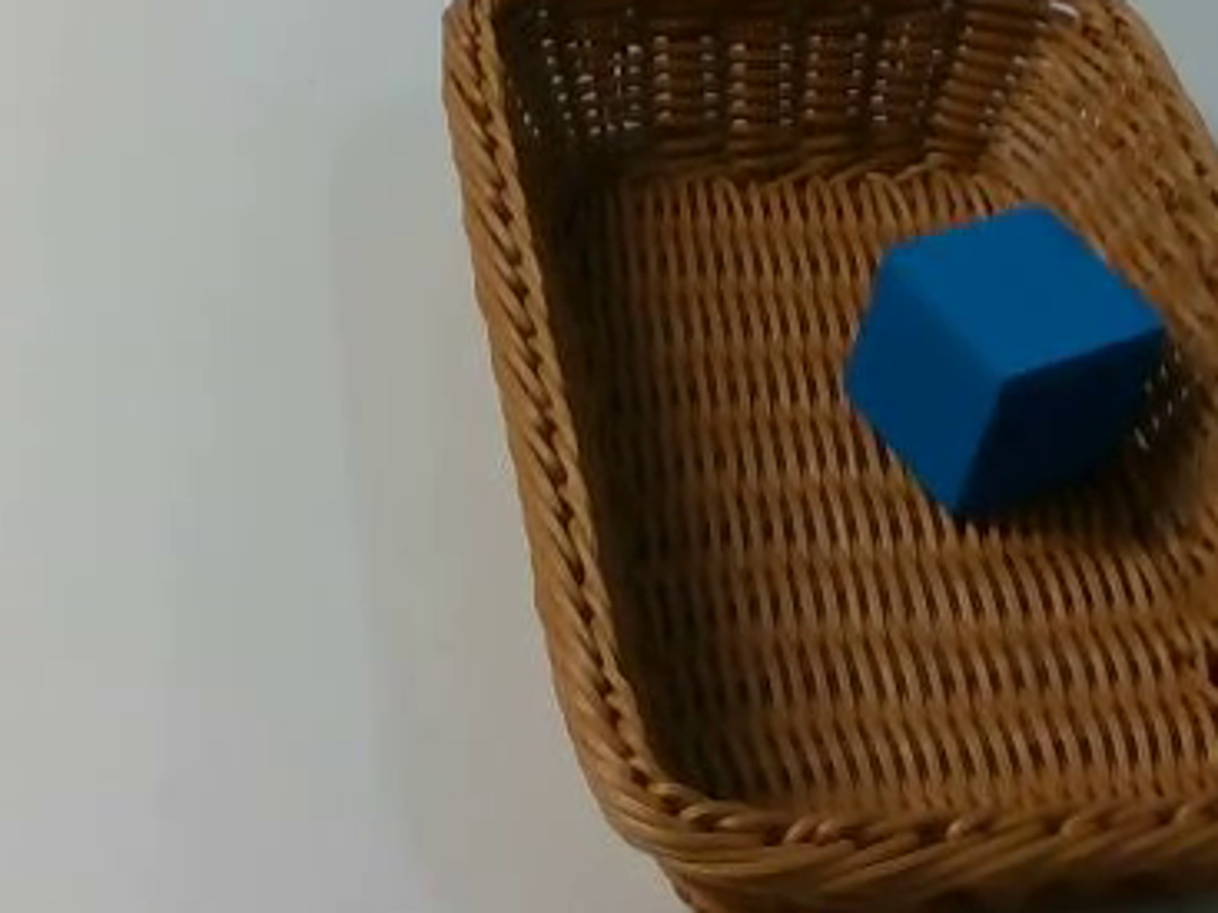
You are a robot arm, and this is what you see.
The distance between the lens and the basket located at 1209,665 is 19.6 inches.
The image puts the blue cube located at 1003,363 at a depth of 19.0 inches.
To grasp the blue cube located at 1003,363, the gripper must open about 3.1 inches.
